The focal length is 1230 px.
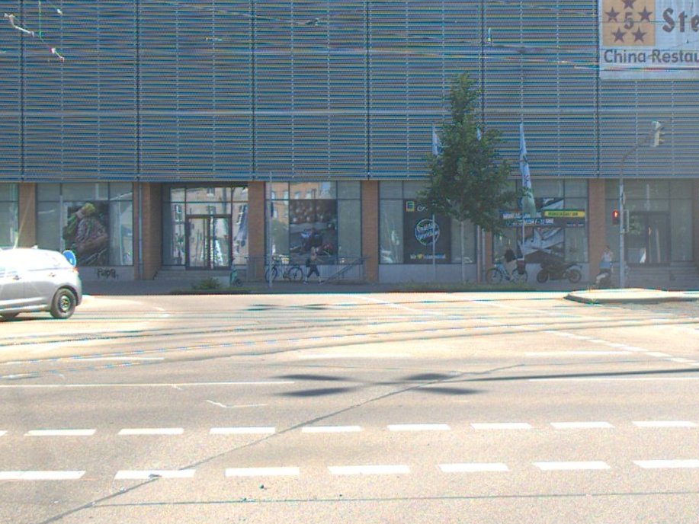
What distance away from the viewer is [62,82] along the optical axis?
2320 inches

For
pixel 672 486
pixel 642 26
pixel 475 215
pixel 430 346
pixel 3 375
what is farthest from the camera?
pixel 642 26

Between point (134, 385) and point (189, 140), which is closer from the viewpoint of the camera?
point (134, 385)

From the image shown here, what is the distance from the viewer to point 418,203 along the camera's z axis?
191 ft

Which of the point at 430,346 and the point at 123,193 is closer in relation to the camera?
the point at 430,346

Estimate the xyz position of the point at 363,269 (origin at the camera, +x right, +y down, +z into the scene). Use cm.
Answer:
(70, 35, 5833)

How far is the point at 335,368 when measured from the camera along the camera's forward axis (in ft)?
47.8

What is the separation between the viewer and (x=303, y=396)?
38.7 ft

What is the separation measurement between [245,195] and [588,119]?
17.1 metres

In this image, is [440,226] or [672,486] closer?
[672,486]

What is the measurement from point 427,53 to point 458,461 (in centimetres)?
5012

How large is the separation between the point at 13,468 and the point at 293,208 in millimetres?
50406

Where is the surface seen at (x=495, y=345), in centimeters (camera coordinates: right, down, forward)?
(204, 111, 1714)

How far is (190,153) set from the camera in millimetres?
58371

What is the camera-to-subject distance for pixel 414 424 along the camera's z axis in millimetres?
10001

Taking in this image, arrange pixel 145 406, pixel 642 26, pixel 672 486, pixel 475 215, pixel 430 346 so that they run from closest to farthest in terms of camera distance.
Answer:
pixel 672 486, pixel 145 406, pixel 430 346, pixel 475 215, pixel 642 26

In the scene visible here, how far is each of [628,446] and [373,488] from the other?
2338mm

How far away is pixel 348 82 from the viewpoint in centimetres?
5770

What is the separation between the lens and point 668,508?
22.6ft

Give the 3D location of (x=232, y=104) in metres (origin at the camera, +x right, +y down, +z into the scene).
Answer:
(-5.48, -7.03, 58.44)

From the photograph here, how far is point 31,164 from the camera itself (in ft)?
194

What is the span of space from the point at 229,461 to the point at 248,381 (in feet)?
15.0

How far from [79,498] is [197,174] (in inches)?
2033
